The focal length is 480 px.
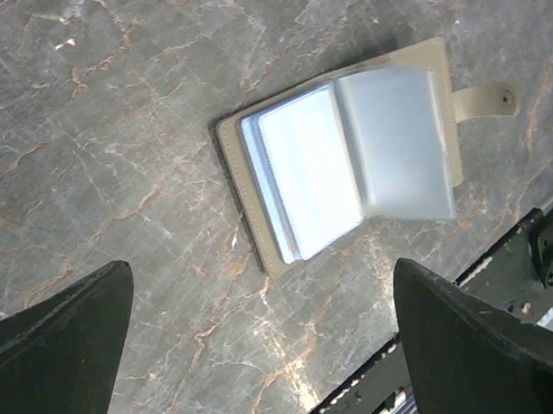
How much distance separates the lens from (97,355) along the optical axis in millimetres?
114

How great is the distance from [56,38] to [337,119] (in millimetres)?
159

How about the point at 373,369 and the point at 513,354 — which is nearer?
the point at 513,354

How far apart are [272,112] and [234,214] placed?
0.064 m

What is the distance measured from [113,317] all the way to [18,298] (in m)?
0.134

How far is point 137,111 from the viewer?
24.4 cm

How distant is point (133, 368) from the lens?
0.889 ft

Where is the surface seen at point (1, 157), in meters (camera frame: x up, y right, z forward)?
(0.022, -0.125, 0.216)

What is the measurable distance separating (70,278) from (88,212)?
0.035m

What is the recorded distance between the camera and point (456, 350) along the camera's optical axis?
9.9 cm

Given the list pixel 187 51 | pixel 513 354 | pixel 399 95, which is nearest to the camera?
pixel 513 354

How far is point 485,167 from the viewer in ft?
1.314

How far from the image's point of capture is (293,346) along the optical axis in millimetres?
330

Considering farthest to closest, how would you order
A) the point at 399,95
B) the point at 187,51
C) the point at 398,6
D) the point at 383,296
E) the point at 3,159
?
the point at 383,296, the point at 398,6, the point at 399,95, the point at 187,51, the point at 3,159

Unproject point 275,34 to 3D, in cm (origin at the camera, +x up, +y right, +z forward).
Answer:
(9.9, -0.1, 27.5)

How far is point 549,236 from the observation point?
0.455m

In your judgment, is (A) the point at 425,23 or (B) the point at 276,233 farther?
(A) the point at 425,23

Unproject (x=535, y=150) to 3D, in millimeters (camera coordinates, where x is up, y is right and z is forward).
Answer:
(51, 231, 434)

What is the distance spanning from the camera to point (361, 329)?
0.362 meters

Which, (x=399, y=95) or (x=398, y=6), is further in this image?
(x=398, y=6)

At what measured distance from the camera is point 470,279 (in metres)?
0.422

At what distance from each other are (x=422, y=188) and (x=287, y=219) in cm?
8.5

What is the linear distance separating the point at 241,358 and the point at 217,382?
2.1 centimetres
